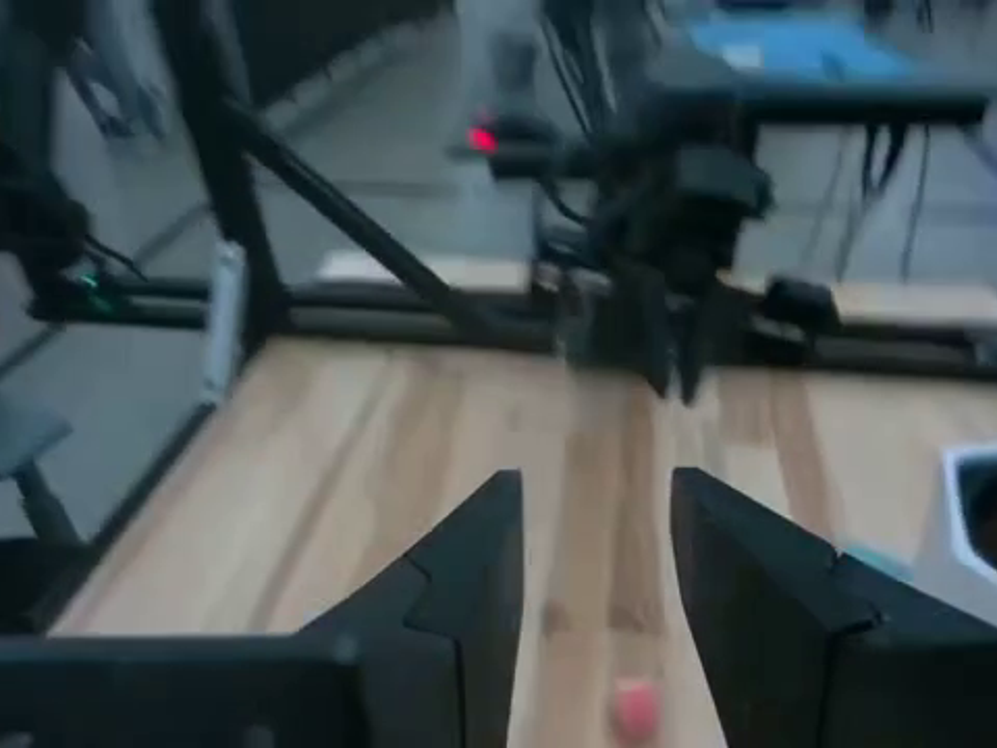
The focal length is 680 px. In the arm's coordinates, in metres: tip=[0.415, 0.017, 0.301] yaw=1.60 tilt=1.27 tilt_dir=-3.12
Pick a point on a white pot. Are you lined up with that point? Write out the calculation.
White pot: pixel (958, 578)
Spot straight below the gripper: below the picture
Gap right in the picture ≈ 0.193 m
Gap up in the picture ≈ 0.115 m
Picture right, in the arm's axes = (cos(yaw), sin(yaw)) = (cos(1.60), sin(1.60)) = (-0.029, 1.000)
Picture up, in the arm's axes = (-sin(yaw), cos(yaw)) = (-1.000, -0.029)
Move = gap right × picture right + gap up × picture up = 0.193 × (-0.029, 1.000) + 0.115 × (-1.000, -0.029) = (-0.121, 0.190) m
Goal = tip + move = (0.415, 0.017) + (-0.121, 0.190) = (0.294, 0.207) m
Distance to move = √((-0.121)² + 0.190²) = 0.225 m
Lined up (within 0.02 m)? 0.225 ≥ 0.02, so no
